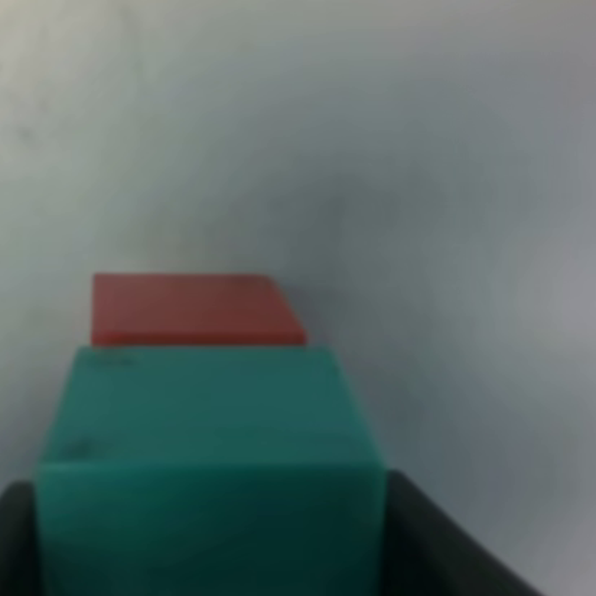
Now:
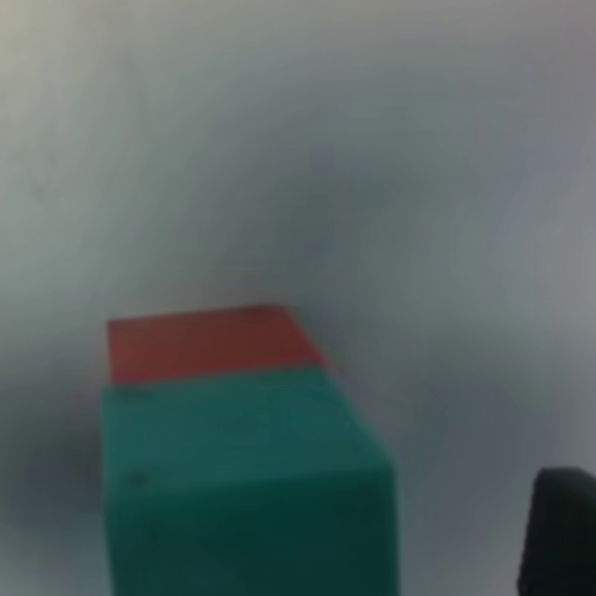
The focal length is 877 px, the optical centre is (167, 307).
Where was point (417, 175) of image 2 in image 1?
[413, 154]
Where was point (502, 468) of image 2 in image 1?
[471, 459]
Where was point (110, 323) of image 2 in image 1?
[95, 276]
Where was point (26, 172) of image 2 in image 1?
[19, 113]
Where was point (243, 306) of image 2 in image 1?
[226, 271]
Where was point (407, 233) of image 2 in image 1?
[398, 212]
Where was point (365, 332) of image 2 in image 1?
[347, 309]
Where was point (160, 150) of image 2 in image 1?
[157, 104]
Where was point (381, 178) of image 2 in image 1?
[376, 154]
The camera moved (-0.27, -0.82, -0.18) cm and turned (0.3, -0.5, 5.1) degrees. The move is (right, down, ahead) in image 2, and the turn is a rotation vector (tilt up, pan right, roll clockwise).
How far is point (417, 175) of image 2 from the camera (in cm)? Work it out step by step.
In image 1: (413, 154)
Lens distortion: small
Corrected for the turn = (413, 154) rotated by (-0.3, 0.5, -5.1) degrees = (407, 137)
Shift in y = 137 - 175 = -38 px
Pixels from centre = 137 - 307 = -170 px
Depth = (focal length × move down - pixels from centre × move ahead) / shift = (877 × (-0.82) - (-170) × (-0.18)) / (-38) = (-719.14 - 30.6) / (-38) = -749.74 / (-38) = 19.7 cm
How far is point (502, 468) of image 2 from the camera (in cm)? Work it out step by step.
In image 1: (471, 459)
Lens distortion: small
Corrected for the turn = (471, 459) rotated by (-0.3, 0.5, -5.1) degrees = (492, 436)
Shift in y = 436 - 468 = -32 px
Pixels from centre = 436 - 307 = 129 px
Depth = (focal length × move down - pixels from centre × move ahead) / shift = (877 × (-0.82) - 129 × (-0.18)) / (-32) = (-719.14 - (-23.22)) / (-32) = -695.92 / (-32) = 21.7 cm
